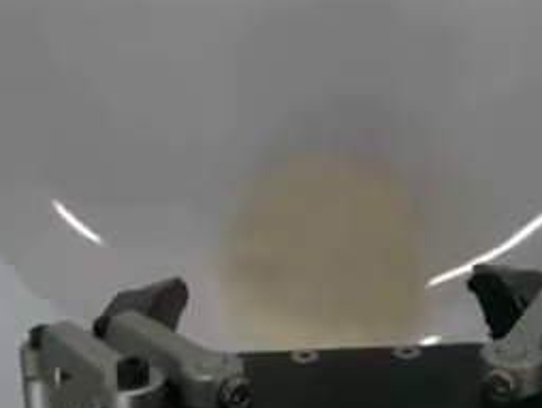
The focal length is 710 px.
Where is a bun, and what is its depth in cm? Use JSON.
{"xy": [327, 221], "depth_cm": 29.3}
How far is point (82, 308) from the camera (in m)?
0.279
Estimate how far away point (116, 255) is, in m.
0.284
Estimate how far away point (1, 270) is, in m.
0.283
